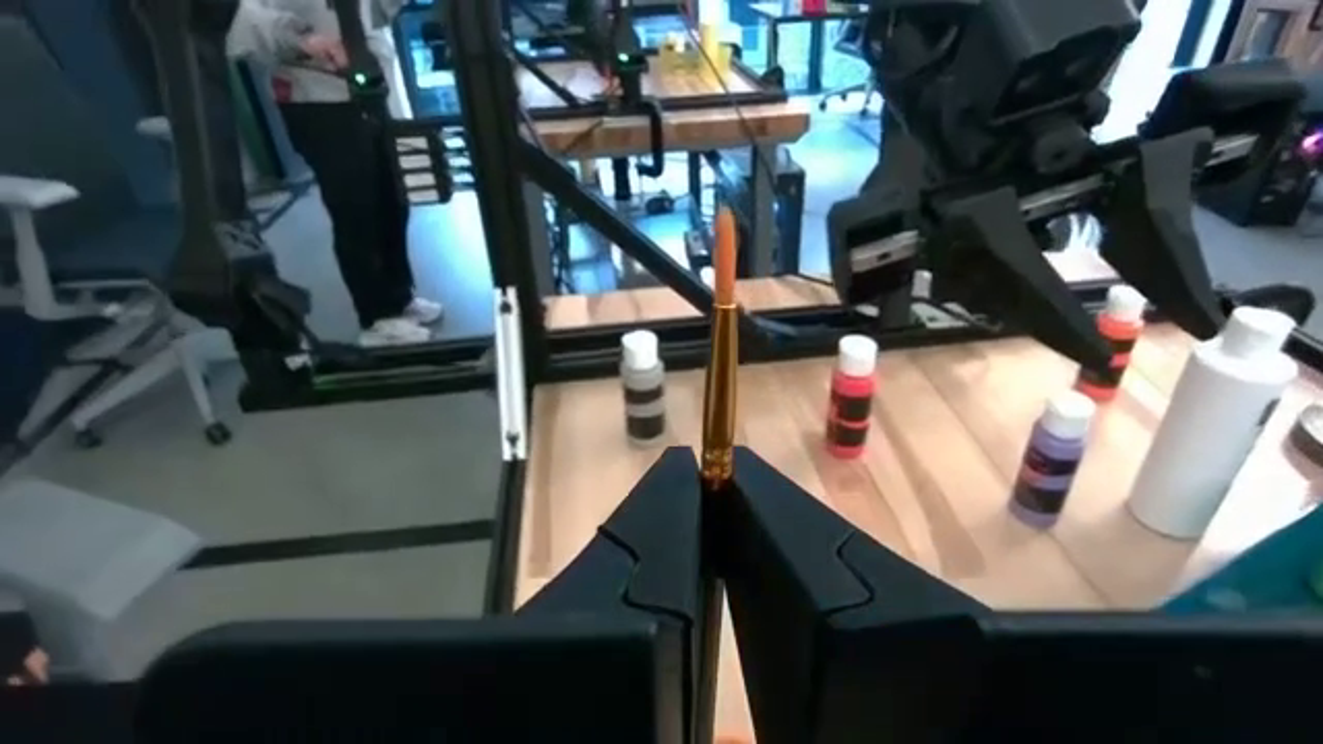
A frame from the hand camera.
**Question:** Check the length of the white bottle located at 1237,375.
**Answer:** Approximately 16.0 centimeters.

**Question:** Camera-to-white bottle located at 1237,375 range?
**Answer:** Approximately 39.2 centimeters.

